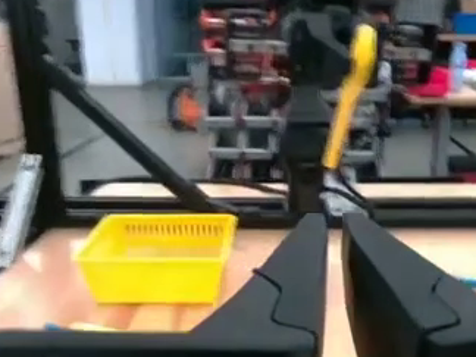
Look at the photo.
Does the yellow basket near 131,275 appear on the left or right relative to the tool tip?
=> Hmm, left.
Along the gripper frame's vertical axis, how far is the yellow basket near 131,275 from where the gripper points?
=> It's 22.5 cm down in the gripper's frame.
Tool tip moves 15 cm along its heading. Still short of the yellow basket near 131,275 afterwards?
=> yes
